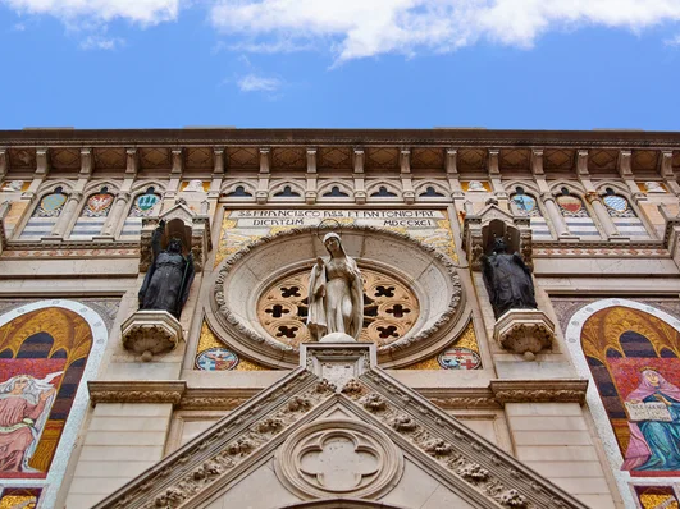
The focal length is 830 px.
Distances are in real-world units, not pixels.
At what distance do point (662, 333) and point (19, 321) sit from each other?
412 inches

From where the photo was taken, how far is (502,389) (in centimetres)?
1161

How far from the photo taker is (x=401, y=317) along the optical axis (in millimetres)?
14260

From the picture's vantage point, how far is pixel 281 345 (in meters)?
12.7

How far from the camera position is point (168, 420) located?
1123cm

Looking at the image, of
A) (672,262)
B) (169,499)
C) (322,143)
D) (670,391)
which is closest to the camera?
(169,499)

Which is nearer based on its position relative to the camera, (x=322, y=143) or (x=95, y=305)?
(x=95, y=305)

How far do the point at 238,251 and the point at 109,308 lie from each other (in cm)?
256

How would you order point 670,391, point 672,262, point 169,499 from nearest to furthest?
1. point 169,499
2. point 670,391
3. point 672,262

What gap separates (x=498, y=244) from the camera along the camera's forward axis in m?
14.5

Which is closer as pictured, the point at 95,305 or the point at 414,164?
the point at 95,305

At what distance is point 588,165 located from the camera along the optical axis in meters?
18.2

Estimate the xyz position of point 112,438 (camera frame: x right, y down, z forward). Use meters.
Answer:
(-3.02, 2.43, 10.92)

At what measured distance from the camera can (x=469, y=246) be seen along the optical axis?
14771mm

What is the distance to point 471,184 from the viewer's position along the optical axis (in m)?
17.6

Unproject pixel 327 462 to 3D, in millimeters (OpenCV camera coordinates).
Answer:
(-147, 2390, 9484)

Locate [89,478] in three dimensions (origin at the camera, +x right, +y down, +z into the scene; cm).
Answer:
(-313, 280, 1029)

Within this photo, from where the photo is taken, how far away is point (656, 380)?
490 inches

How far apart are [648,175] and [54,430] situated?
13.3 metres

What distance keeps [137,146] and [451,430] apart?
35.6 feet

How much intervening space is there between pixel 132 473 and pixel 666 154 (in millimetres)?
13157

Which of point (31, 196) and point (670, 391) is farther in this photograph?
point (31, 196)

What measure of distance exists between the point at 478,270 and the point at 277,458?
6.29 meters
